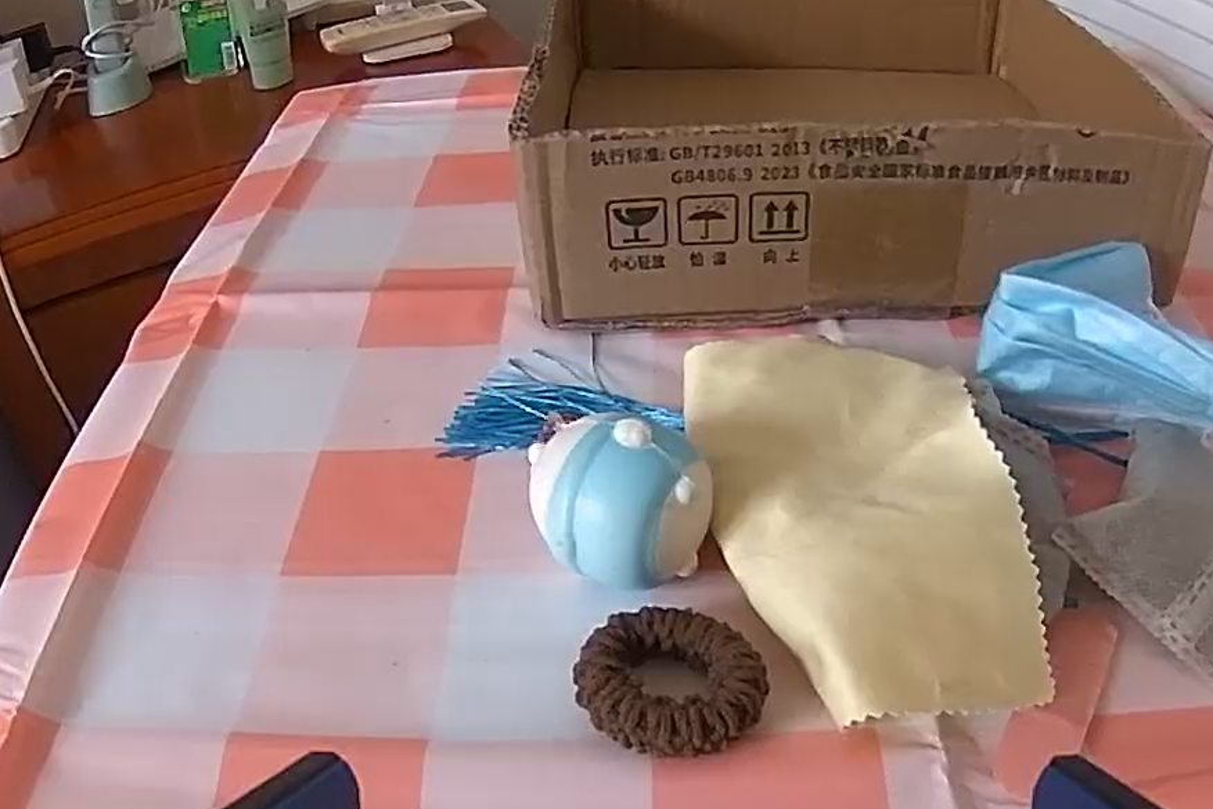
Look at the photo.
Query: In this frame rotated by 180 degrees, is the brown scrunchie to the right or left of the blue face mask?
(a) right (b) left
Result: (a)
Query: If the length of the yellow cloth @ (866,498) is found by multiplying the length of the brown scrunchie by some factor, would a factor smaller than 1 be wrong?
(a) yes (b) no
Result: (a)
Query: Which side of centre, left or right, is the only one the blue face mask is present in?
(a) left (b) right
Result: (b)
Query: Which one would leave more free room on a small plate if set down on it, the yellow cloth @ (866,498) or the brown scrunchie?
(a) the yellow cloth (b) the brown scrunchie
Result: (b)
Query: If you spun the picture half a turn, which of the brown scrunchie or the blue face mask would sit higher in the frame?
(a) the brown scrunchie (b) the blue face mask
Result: (a)
